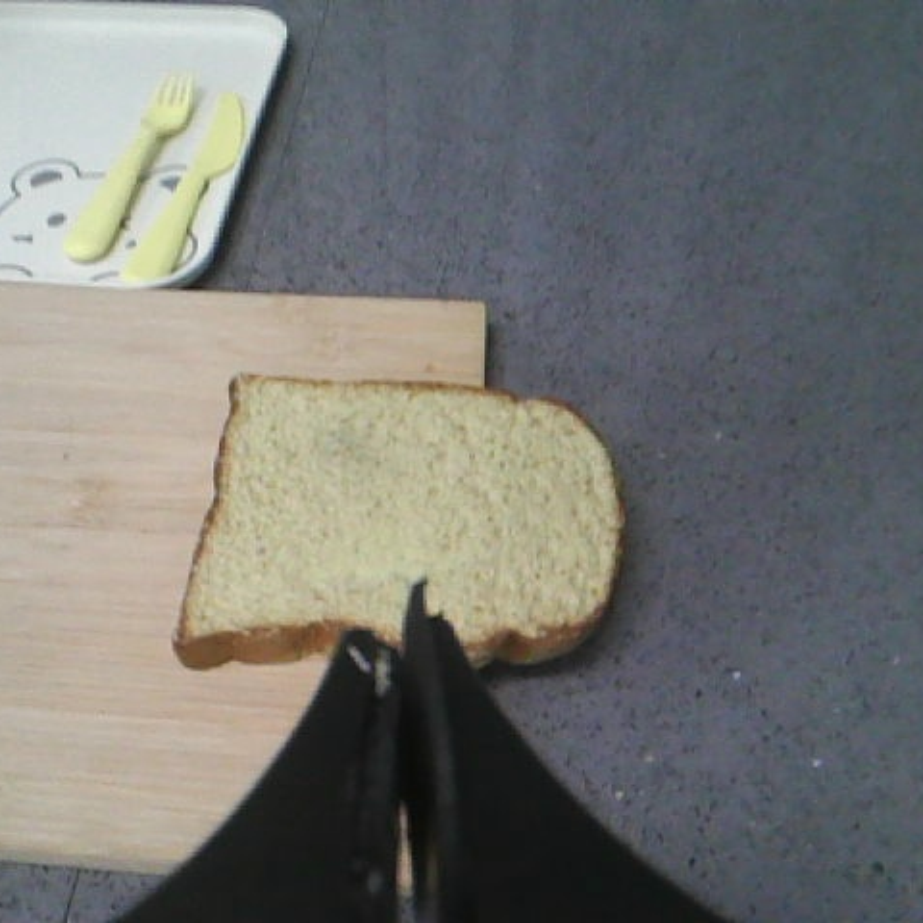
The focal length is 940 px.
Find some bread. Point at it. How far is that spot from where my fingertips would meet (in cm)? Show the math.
Where the fingertips would meet: pixel (404, 699), depth ≈ 11.7 cm
Bread: pixel (358, 489), depth ≈ 32.6 cm
Ahead = object depth − fingertip depth = 32.6 − 11.7 = 20.9 cm
Right of the fingertips ≈ -1.1 cm
Down from the fingertips ≈ -1.5 cm
Total distance = √(ahead² + right² + down²) = √(20.9² + (-1.1)² + (-1.5)²) = 21.0 cm
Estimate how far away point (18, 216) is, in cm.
47.8
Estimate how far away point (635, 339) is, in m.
0.41
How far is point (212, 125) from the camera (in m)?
0.52
